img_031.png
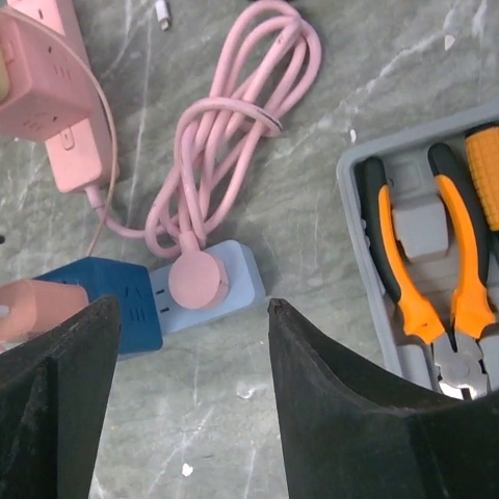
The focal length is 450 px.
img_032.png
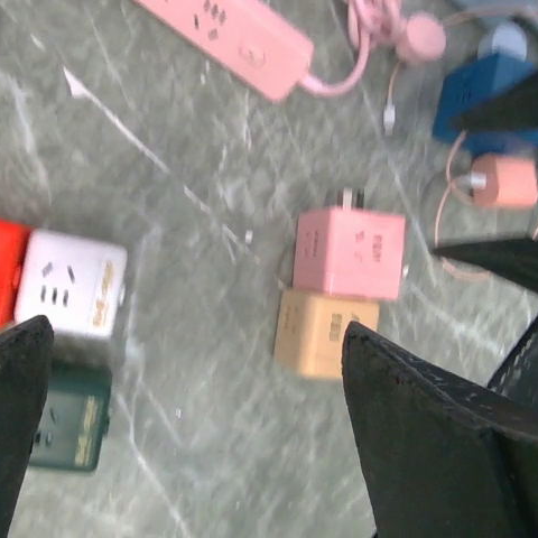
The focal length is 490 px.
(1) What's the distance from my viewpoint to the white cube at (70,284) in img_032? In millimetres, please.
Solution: 283 millimeters
